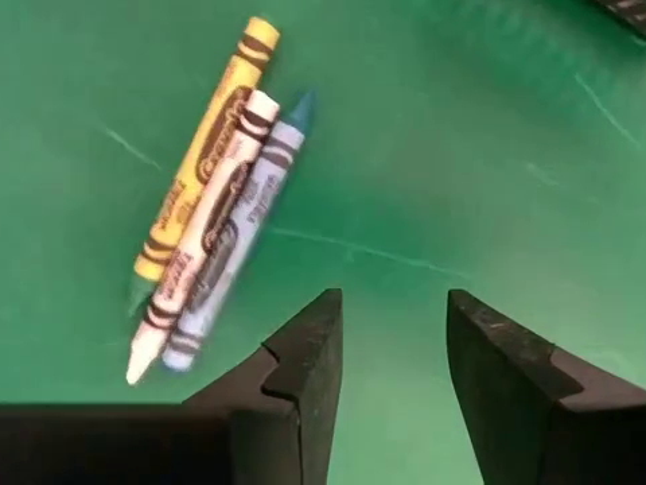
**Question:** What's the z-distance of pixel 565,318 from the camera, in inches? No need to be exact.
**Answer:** 6 in

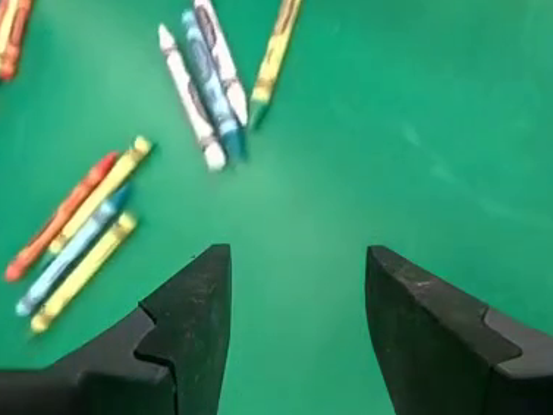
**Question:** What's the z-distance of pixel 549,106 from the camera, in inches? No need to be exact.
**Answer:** 7 in

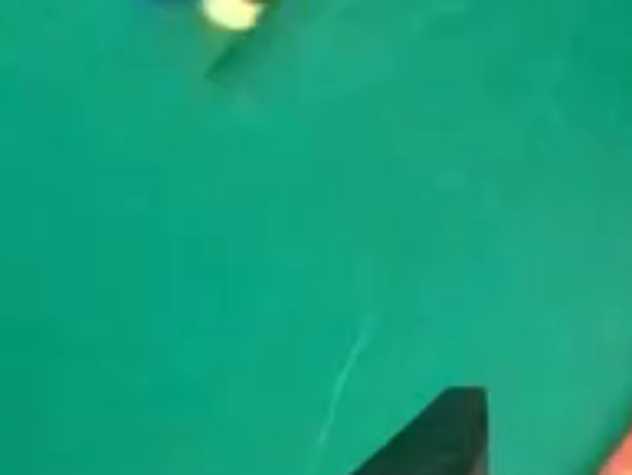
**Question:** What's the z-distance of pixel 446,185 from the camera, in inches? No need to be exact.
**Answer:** 7 in

